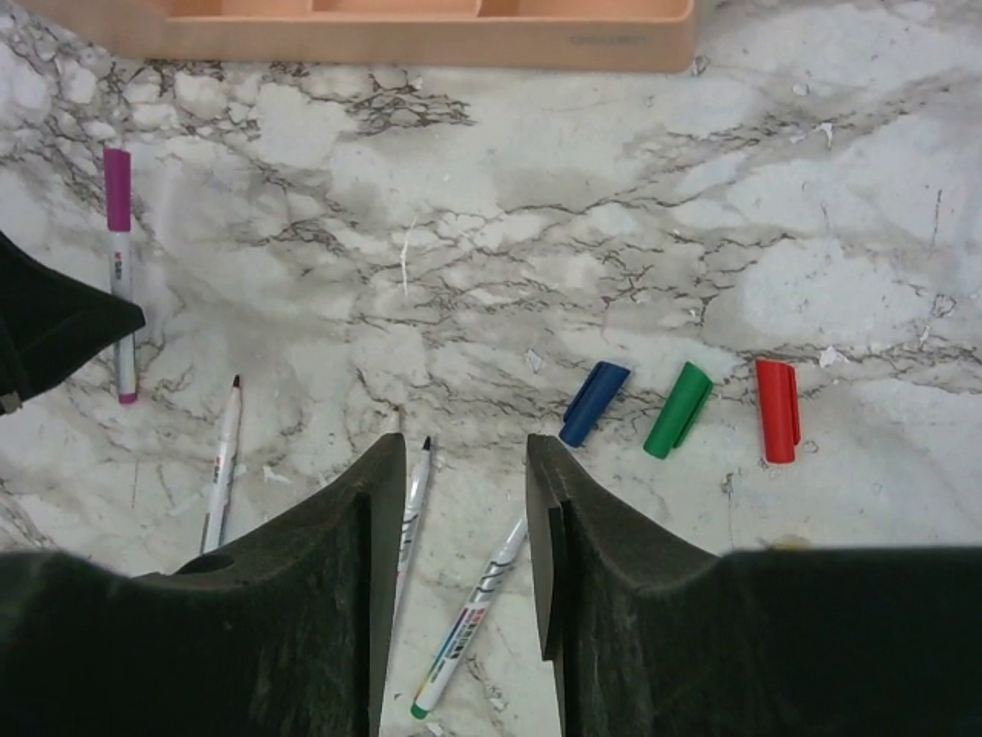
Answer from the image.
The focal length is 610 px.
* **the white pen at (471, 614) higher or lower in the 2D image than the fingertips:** lower
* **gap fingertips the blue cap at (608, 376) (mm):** 123
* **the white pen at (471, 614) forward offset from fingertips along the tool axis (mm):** 11
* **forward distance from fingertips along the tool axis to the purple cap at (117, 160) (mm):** 202
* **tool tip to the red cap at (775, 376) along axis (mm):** 67
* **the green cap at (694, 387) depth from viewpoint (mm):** 248
